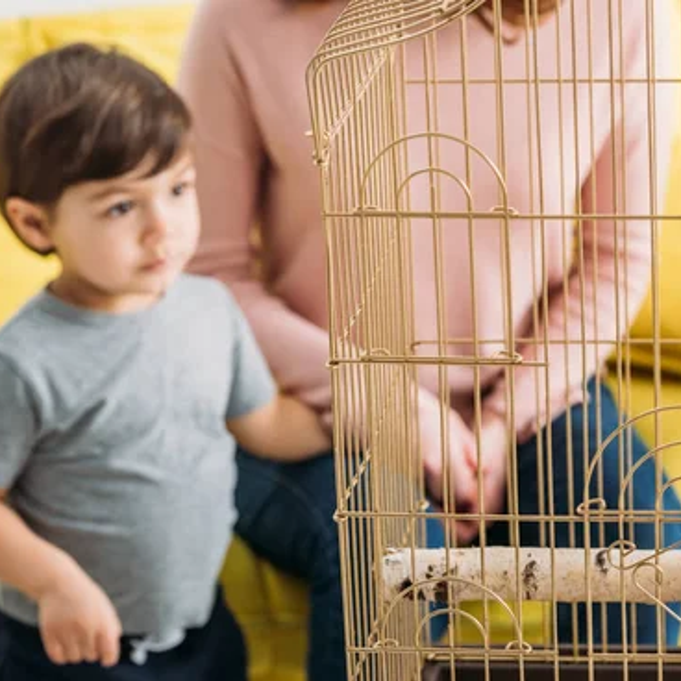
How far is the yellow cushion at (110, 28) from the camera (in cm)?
250.6
